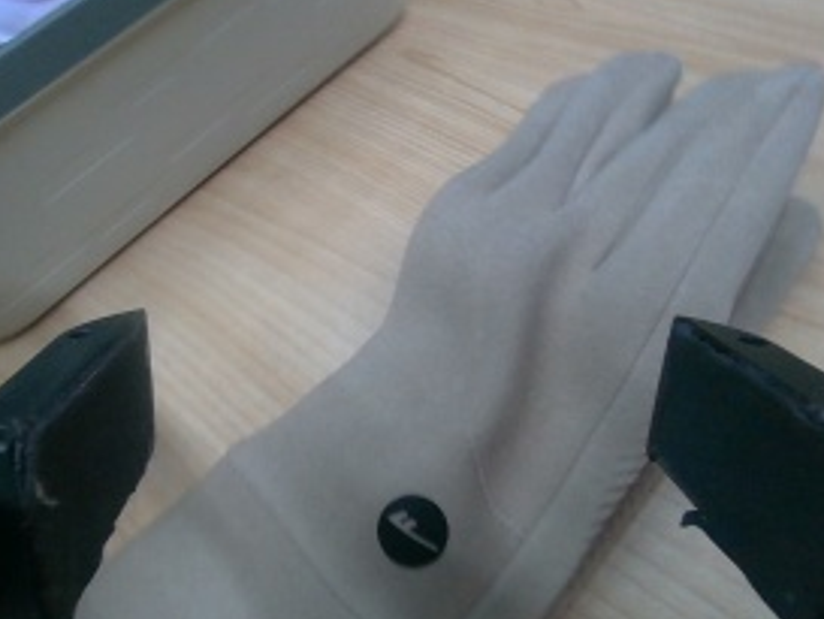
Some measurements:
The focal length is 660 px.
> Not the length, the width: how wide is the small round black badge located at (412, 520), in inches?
I'd estimate 0.6 inches.
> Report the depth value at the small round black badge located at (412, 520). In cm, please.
Roughly 15.5 centimetres from the viewpoint.
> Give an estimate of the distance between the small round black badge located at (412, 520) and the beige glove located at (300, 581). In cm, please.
Somewhere around 3.1 centimetres.
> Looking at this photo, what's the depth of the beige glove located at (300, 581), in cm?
Somewhere near 15.9 centimetres.
